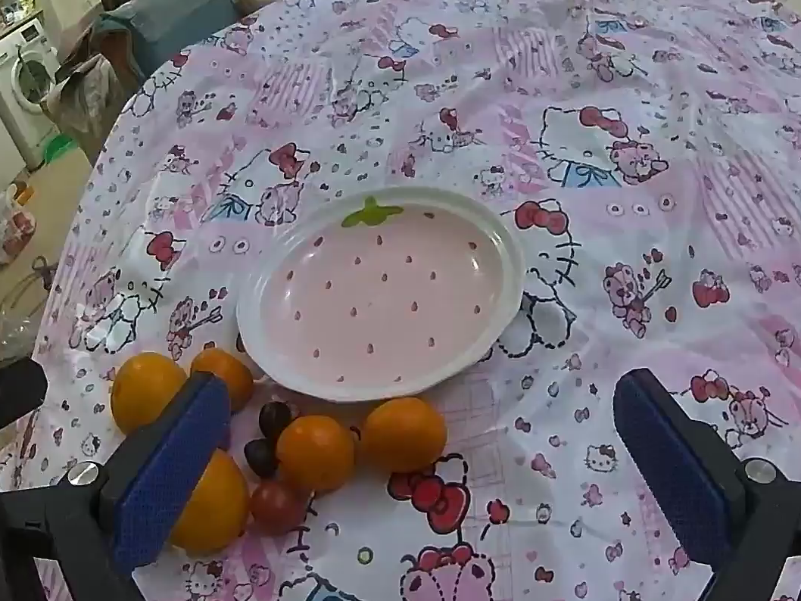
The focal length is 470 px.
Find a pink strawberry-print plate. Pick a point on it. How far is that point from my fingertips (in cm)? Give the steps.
Where the fingertips would meet: pixel (426, 371), depth ≈ 12.9 cm
Pink strawberry-print plate: pixel (379, 297), depth ≈ 33.5 cm
Ahead = object depth − fingertip depth = 33.5 − 12.9 = 20.6 cm
Right of the fingertips ≈ -3.2 cm
Down from the fingertips ≈ 0.3 cm
Straight-line distance = √(ahead² + right² + down²) = √(20.6² + (-3.2)² + 0.3²) = 20.8 cm
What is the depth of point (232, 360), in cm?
27.0
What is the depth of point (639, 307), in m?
0.28
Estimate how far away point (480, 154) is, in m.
0.43
